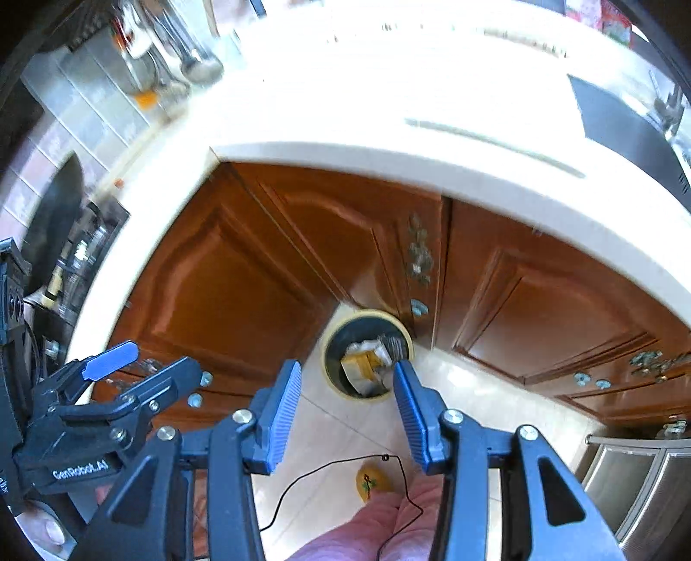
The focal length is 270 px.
How far does the camera sit from the spot at (520,398)?
=> approximately 67.2 cm
Which is closer to where the photo was taken from, the spot at (369,155) or the spot at (209,131)?
=> the spot at (369,155)
how far away is the spot at (282,304) from the camera in this shot
=> approximately 66.5 cm
The spot at (158,310) is how far from the camera?
=> approximately 35.8 cm
Give me the range from the camera to the spot at (377,174).
=> approximately 20.2 cm
What distance separates the spot at (485,353) from the spot at (369,155)?
=> approximately 52.6 cm
